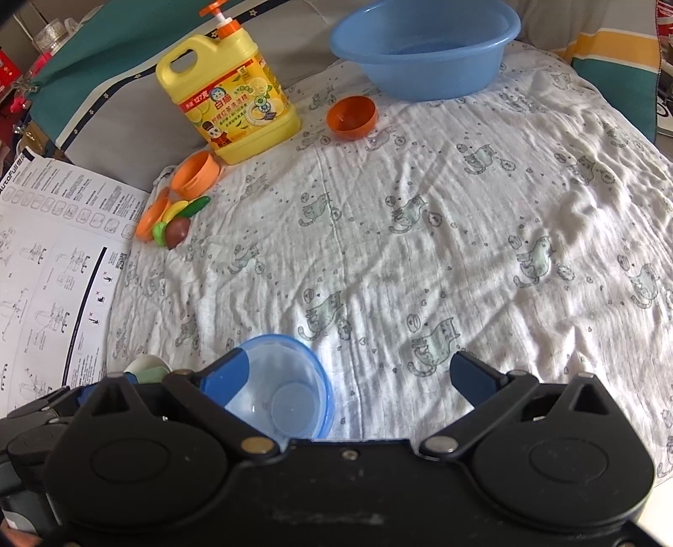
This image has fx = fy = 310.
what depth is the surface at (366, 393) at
Approximately 22.8 cm.
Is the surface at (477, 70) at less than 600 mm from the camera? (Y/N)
Y.
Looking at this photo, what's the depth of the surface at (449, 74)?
Approximately 30.3 cm.
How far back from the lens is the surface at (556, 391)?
Approximately 7.4 cm.
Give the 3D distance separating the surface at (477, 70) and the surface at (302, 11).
Approximately 34.1 cm.
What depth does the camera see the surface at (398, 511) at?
Approximately 4.0 cm.
